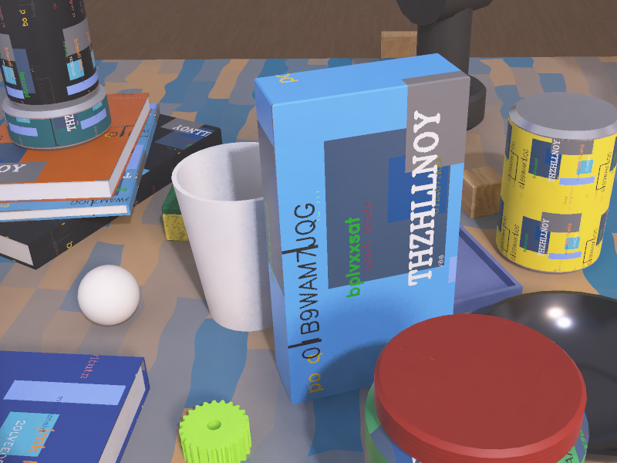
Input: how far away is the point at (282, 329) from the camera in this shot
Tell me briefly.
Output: Its depth is about 17.1 inches.
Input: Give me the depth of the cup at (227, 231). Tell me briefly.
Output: Around 18.1 inches.
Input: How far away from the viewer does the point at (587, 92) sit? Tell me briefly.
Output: Approximately 32.8 inches.
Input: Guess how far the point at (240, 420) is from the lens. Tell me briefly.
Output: 16.5 inches, roughly.
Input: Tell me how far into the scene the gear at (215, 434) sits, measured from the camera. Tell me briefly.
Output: Estimated at 16.2 inches.
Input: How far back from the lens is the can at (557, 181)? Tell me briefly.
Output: Roughly 20.1 inches from the viewpoint.
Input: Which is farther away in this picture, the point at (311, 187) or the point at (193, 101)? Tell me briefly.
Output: It's the point at (193, 101).
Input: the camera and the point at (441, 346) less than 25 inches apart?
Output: yes
